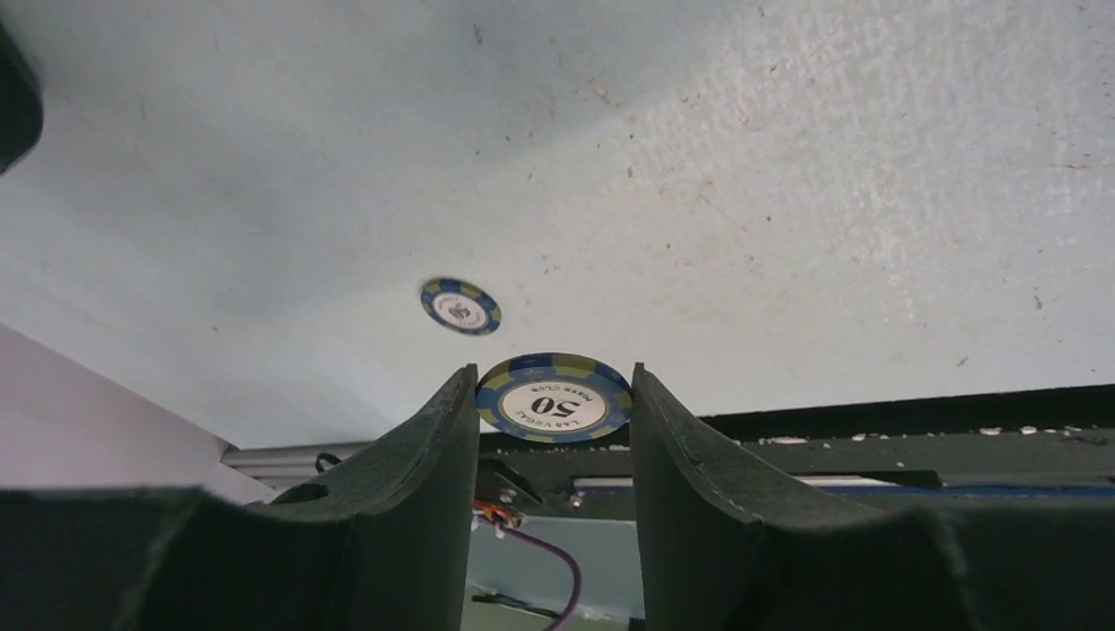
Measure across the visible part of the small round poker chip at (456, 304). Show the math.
Actual span ≈ 4.0 cm
Edge pixels: (422, 291), (500, 322)
Apparent span = sqrt((500 - 422)^2 + (322 - 291)^2) = 84 px
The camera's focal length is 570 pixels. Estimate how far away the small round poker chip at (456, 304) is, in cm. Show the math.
Depth = focal length * actual span / apparent span = 570 * 4.0 / 84 = 27.1 cm
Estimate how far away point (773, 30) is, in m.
0.142
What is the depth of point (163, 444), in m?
0.599
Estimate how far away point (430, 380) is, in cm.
34.7
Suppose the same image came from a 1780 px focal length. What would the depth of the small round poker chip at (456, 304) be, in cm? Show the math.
Depth = focal length * actual span / apparent span = 1780 * 4.0 / 84 = 84.8 cm
